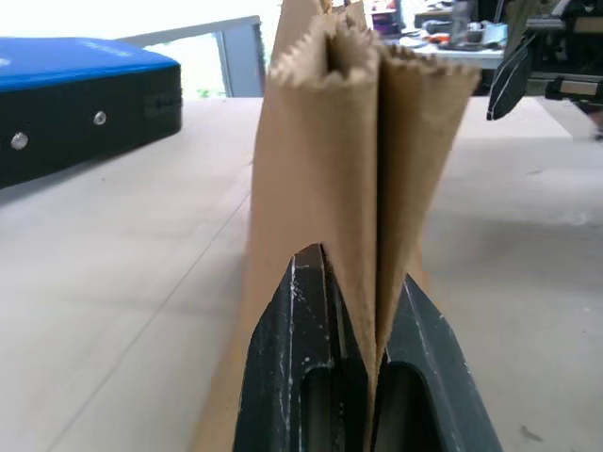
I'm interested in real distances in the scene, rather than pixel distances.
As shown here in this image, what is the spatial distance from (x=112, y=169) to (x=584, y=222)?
0.467 metres

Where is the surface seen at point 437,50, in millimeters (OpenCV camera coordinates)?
(458, -608, 1268)

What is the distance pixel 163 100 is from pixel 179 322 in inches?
14.33

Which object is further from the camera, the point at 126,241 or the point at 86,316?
the point at 126,241

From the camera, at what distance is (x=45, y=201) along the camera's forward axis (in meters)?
0.364

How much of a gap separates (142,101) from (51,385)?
0.367m

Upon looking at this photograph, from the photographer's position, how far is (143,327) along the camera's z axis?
0.218 metres

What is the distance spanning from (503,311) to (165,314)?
20.0 cm

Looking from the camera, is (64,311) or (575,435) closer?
(575,435)

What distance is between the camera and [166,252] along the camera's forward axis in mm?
282

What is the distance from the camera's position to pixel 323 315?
0.064 meters

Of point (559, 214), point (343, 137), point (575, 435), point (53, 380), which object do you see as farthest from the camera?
point (559, 214)

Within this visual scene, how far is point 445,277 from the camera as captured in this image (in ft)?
0.785

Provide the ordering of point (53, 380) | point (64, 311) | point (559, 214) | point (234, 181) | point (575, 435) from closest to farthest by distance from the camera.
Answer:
point (575, 435) < point (53, 380) < point (64, 311) < point (559, 214) < point (234, 181)

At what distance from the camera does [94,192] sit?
377 mm

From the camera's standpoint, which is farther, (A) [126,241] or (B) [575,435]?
(A) [126,241]

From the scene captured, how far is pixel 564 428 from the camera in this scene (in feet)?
0.506

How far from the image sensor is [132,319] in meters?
0.223

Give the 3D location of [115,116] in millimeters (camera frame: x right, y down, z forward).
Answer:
(-221, -129, 429)

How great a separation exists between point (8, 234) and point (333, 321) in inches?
14.17

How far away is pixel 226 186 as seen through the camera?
374 millimetres

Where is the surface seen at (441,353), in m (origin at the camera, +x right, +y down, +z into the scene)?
(0.022, 0.021, 0.060)

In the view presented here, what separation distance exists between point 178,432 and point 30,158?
334 millimetres
